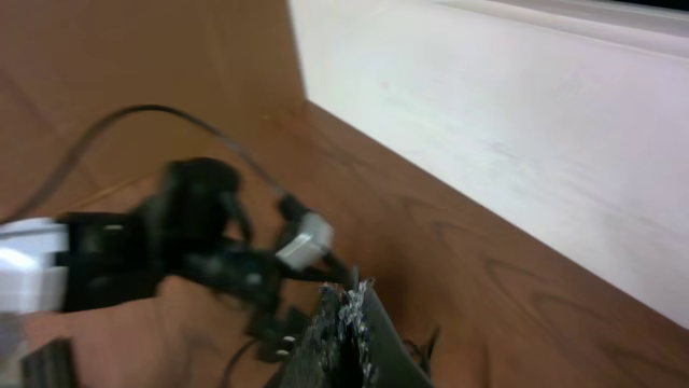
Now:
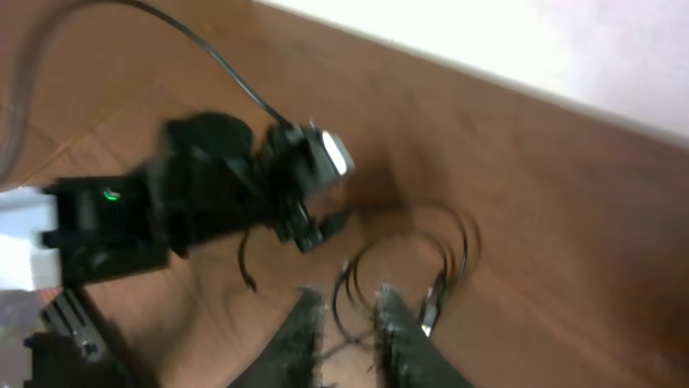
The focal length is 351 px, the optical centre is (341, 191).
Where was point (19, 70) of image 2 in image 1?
[97, 123]
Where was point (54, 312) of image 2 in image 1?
[36, 364]
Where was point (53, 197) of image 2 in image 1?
moved
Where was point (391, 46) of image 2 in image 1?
[427, 173]
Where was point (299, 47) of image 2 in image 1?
[343, 154]
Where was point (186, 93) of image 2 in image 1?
hidden
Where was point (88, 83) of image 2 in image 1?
[148, 143]
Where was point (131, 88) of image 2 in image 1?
[183, 154]
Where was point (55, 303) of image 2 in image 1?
[40, 354]
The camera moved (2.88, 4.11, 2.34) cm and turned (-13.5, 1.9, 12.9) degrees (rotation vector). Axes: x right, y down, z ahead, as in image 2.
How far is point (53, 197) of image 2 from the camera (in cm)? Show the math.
Match in image 1: it moved, so can't triangulate
Depth by eye ≈ 25.6 cm
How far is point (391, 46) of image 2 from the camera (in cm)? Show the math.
Match in image 1: (427, 173)
Lens distortion: small
Corrected for the turn = (427, 173) rotated by (13.5, -1.9, -12.9) degrees = (403, 70)
Parallax in y = 70 - 46 = 24 px
Pixels from centre = 70 - 191 = -121 px
Depth = (focal length · move down - pixels from centre · move ahead) / parallax = (351 · 4.11 - (-121) · 2.34) / 24 = (1442.61 - (-283.14)) / 24 = 1725.75 / 24 = 71.9 cm
